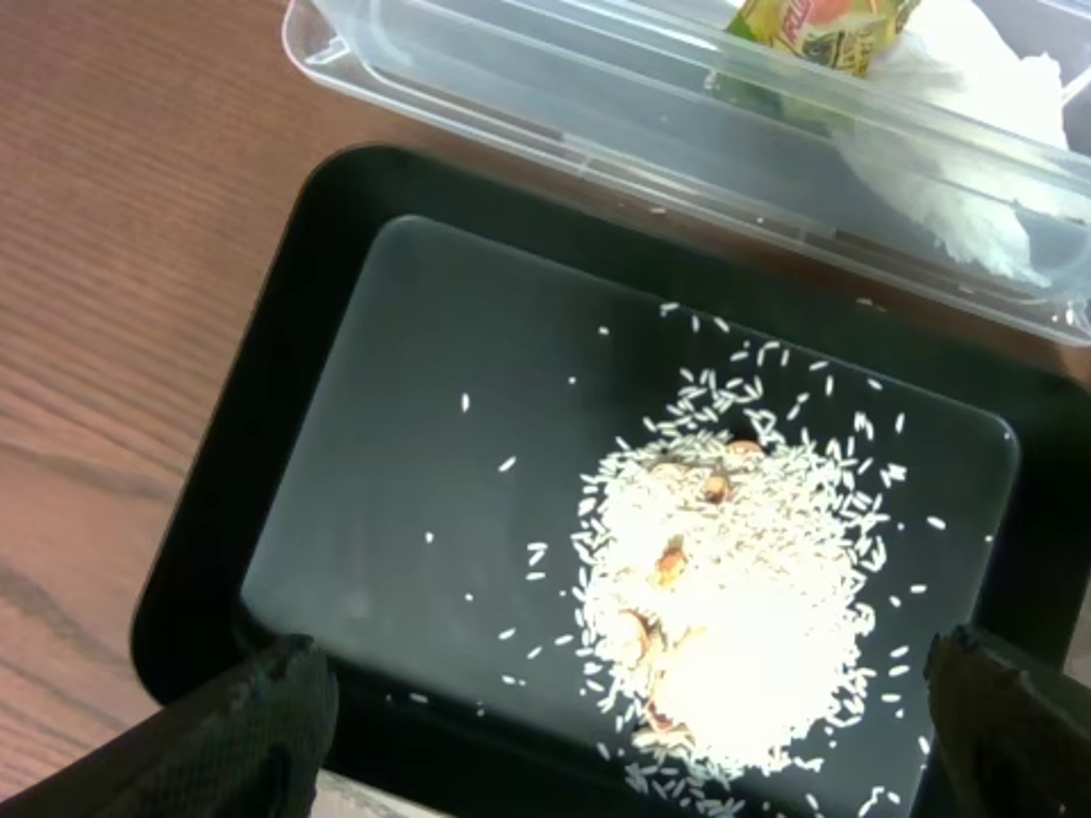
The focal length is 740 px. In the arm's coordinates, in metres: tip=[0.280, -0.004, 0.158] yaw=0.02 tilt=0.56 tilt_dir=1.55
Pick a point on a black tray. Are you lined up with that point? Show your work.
Black tray: pixel (473, 264)
Where the gripper would land: (607, 556)
Offset right in the picture ≈ -0.050 m
Offset up in the picture ≈ 0.104 m
Picture right, in the arm's axes = (cos(yaw), sin(yaw)) = (cos(0.02), sin(0.02)) = (1.000, 0.020)
Picture up, in the arm's axes = (-sin(yaw), cos(yaw)) = (-0.020, 1.000)
Move = offset right * picture right + offset up * picture up = -0.050 * (1.000, 0.020) + 0.104 * (-0.020, 1.000) = (-0.052, 0.103) m
Goal = tip + move = (0.280, -0.004) + (-0.052, 0.103) = (0.228, 0.099) m
Distance to move = sqrt((-0.052)^2 + 0.103^2) = 0.115 m
Lined up (within 0.02 m)? 0.115 >= 0.02, so no
